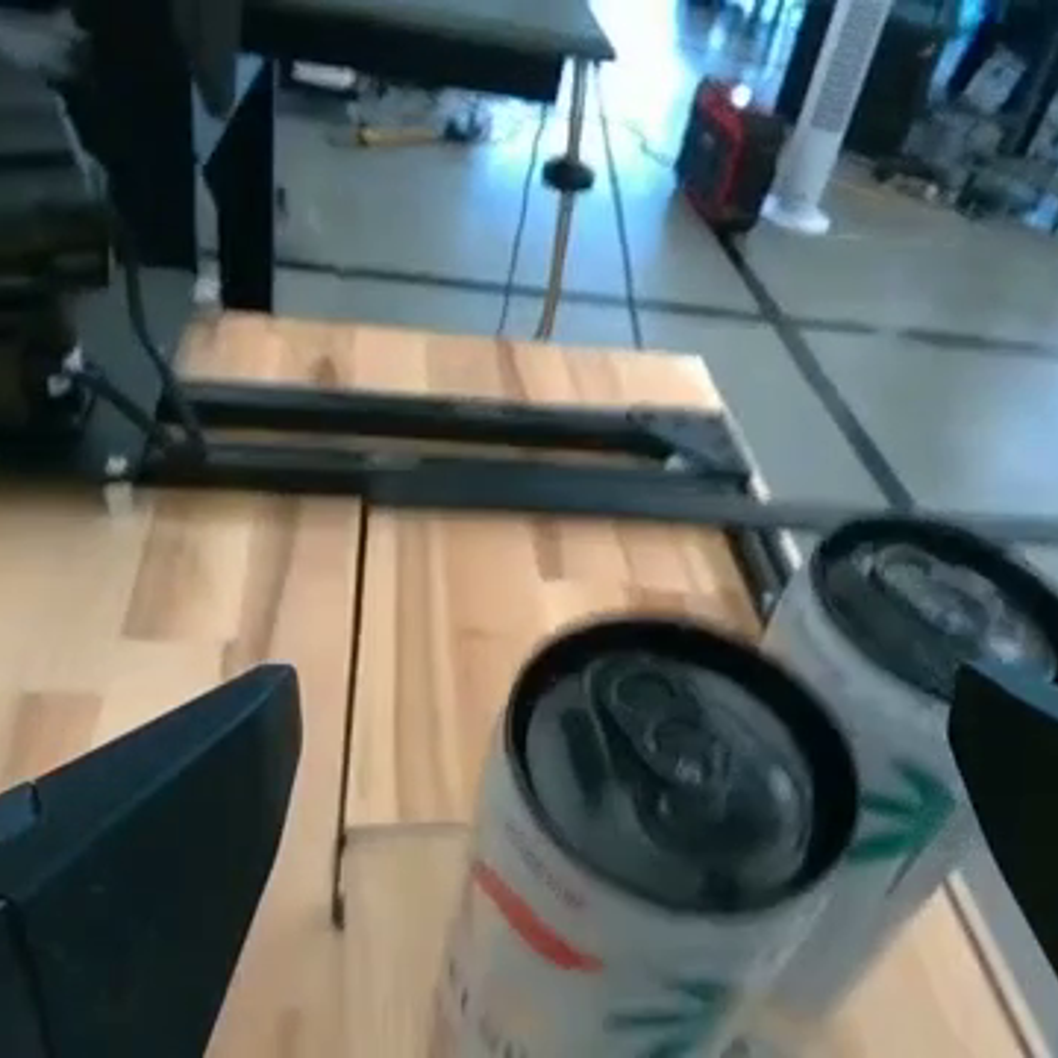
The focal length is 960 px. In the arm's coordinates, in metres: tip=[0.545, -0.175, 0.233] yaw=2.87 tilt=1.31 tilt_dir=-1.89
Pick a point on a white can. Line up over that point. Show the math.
White can: at (668, 774)
Where the gripper would land: (579, 862)
Error right in the image ≈ 0.012 m
Error up in the image ≈ 0.015 m
Image right, in the arm's axes = (cos(yaw), sin(yaw)) = (cos(2.87), sin(2.87)) = (-0.963, 0.268)
Image up, in the arm's axes = (-sin(yaw), cos(yaw)) = (-0.268, -0.963)
Move = error right * image right + error up * image up = 0.012 * (-0.963, 0.268) + 0.015 * (-0.268, -0.963) = (-0.016, -0.011) m
New position = tip + move = (0.545, -0.175) + (-0.016, -0.011) = (0.529, -0.186) m
Length of the move = sqrt((-0.016)^2 + (-0.011)^2) = 0.019 m
Lined up before moving (within 0.02 m)? 0.019 < 0.02, so yes
